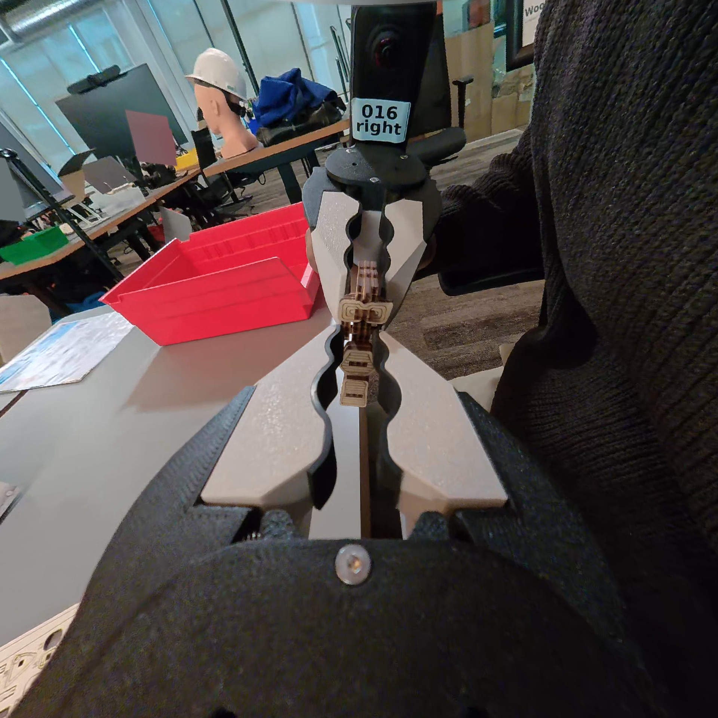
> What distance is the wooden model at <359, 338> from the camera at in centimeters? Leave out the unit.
14.5
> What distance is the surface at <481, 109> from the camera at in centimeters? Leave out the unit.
341.7
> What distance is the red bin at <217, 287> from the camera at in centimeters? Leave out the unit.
39.2
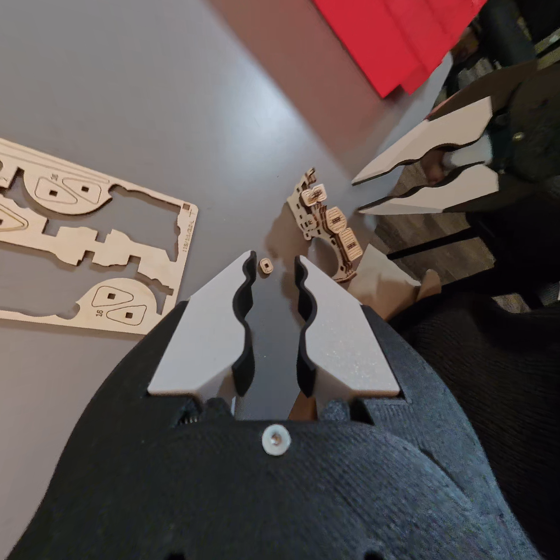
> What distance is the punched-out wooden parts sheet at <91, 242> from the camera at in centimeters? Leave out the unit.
13.5
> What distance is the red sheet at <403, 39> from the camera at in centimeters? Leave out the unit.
24.2
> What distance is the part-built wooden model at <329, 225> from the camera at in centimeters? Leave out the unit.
17.2
